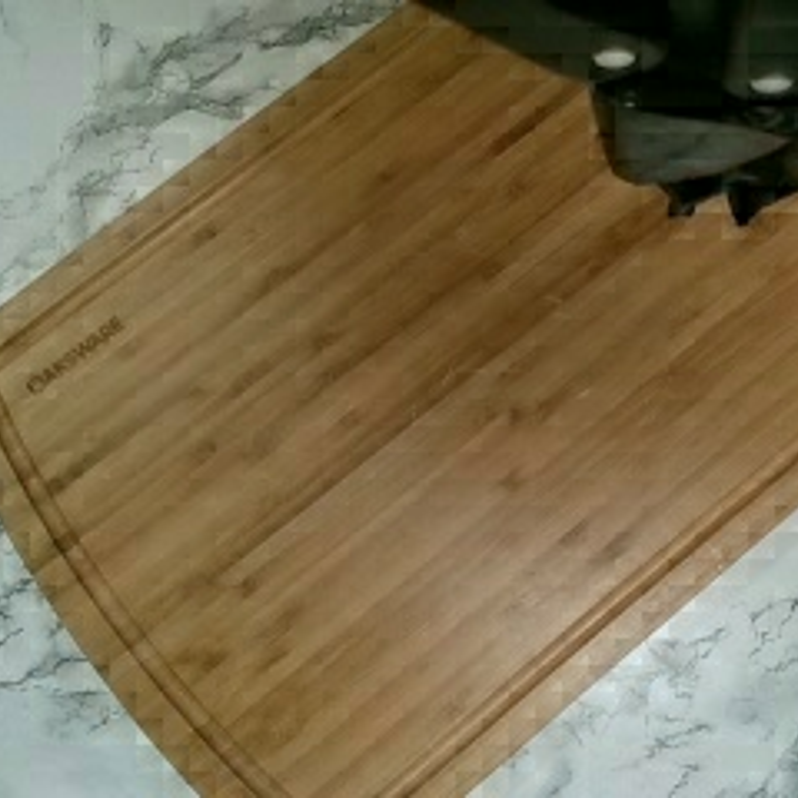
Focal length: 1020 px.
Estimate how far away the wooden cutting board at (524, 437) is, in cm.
46.3
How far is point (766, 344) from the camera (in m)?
0.455
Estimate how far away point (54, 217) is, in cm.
48.2
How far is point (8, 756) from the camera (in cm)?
43.5
